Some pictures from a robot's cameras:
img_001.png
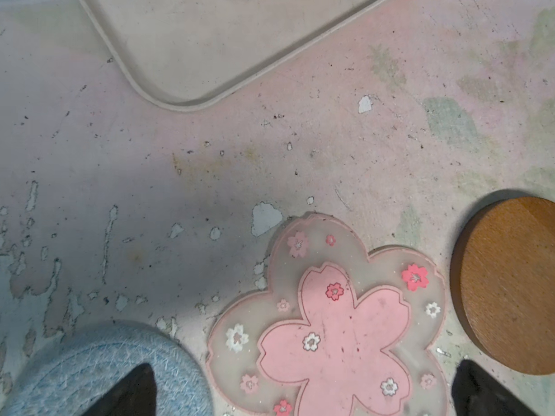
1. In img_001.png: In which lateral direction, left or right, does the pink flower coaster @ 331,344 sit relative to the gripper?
right
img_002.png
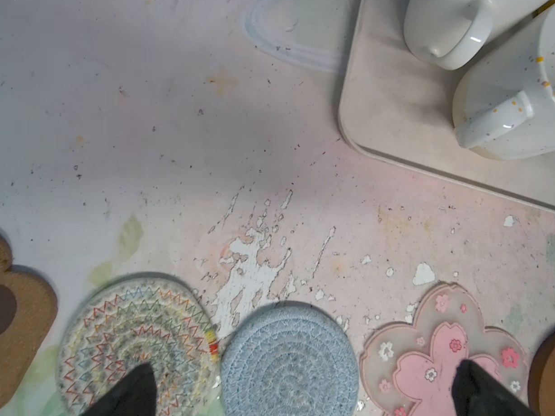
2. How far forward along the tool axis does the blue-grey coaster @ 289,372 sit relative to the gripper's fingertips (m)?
0.092
